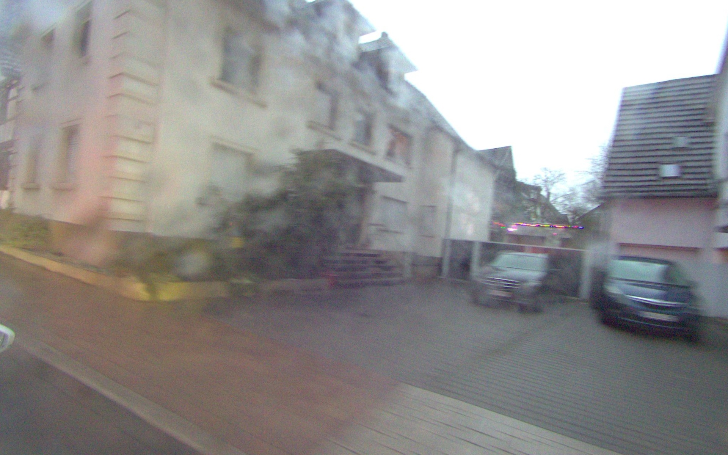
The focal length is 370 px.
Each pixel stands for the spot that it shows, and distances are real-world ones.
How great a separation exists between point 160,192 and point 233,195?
1866 millimetres

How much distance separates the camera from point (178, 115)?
7921mm

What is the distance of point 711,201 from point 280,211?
14273 millimetres

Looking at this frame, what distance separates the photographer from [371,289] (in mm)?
10519

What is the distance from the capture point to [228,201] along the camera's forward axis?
7.56m

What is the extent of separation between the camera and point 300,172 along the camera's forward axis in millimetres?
8749

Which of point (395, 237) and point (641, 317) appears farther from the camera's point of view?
point (395, 237)

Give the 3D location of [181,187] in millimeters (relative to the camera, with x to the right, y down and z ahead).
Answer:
(-3968, -1041, 8077)

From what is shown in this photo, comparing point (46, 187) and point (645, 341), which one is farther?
point (46, 187)

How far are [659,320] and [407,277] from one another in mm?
6842

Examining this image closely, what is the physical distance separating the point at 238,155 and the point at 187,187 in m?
1.62

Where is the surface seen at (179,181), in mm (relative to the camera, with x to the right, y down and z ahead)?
(-3991, -1153, 8028)

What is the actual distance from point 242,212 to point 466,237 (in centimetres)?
1241

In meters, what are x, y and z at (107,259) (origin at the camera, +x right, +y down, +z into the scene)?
(-4.85, 0.40, 7.03)

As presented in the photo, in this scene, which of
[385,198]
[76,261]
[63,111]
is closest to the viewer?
[76,261]

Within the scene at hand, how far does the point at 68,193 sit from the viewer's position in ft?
27.5

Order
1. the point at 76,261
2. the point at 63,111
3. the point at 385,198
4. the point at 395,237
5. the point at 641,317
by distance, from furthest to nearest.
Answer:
the point at 385,198
the point at 395,237
the point at 63,111
the point at 641,317
the point at 76,261

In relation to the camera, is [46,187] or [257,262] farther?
[46,187]

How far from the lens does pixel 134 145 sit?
23.8ft

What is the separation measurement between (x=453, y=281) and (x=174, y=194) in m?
11.3

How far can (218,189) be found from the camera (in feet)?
29.0

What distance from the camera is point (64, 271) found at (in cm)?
702

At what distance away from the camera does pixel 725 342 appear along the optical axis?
7931mm
